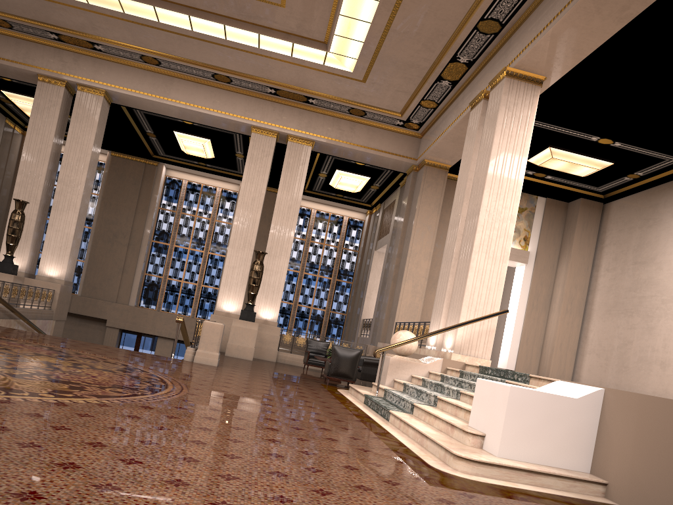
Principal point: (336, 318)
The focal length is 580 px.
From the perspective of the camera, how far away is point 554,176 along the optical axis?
1598 centimetres

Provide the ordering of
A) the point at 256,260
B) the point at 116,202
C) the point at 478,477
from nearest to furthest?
the point at 478,477 < the point at 256,260 < the point at 116,202

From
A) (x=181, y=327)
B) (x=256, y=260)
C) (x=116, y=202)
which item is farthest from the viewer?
(x=116, y=202)

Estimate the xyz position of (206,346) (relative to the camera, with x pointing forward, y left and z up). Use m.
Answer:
(10.84, 2.43, -0.51)

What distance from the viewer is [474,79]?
12670 millimetres

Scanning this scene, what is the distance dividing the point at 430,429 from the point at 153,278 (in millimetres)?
18730

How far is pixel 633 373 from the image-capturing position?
14244mm

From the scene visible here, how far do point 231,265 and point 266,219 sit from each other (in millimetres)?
7232

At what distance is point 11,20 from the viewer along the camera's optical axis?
1454 centimetres

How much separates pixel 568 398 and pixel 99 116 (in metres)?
14.8

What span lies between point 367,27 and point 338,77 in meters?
2.53

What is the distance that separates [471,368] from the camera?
1000 centimetres

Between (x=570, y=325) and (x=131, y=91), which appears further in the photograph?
(x=570, y=325)

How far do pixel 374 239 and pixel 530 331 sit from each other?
24.0 feet

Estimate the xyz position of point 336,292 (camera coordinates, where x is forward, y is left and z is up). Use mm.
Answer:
(23976, 14, 1079)

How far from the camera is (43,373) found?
5.98 metres

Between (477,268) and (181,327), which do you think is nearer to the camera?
(477,268)

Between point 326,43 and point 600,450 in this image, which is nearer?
point 600,450

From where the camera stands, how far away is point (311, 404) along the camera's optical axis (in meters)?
7.81

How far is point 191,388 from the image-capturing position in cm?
701

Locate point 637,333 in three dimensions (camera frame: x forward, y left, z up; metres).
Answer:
(14.37, -7.48, -0.35)

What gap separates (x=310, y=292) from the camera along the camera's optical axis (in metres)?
23.8

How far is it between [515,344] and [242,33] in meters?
11.2
